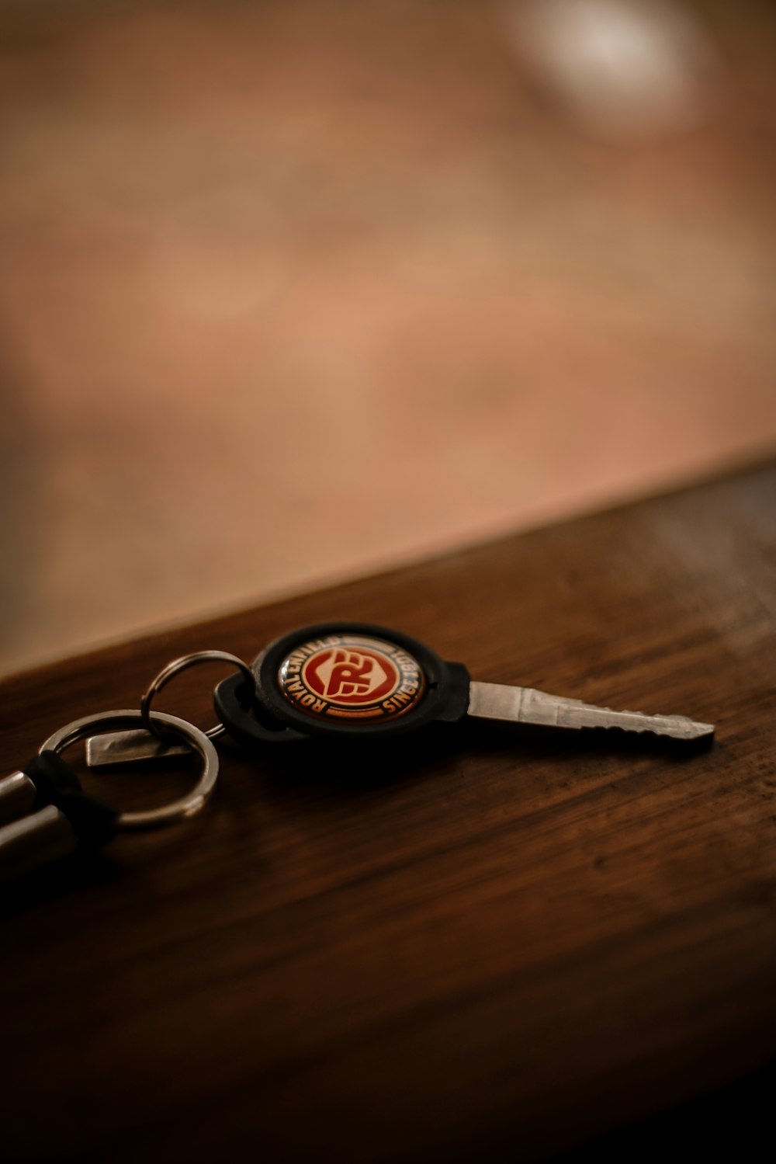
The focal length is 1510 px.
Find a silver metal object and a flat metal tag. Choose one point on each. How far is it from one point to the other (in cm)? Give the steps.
Silver metal object: pixel (571, 713), depth ~ 24.6 cm
Flat metal tag: pixel (130, 748), depth ~ 24.1 cm
Difference across the image ~ 7.1 cm
Depth difference = 24.6 - 24.1 = 0.5 cm
Distance = sqrt(difference across the image**2 + depth difference**2) = sqrt(7.1**2 + 0.5**2) = 7.1 cm
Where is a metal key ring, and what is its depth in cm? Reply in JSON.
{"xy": [172, 727], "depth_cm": 24.1}
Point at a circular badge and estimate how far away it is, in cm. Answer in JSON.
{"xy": [351, 678], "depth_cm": 24.8}
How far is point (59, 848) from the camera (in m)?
0.224
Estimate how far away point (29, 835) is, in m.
0.222
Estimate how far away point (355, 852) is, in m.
0.230
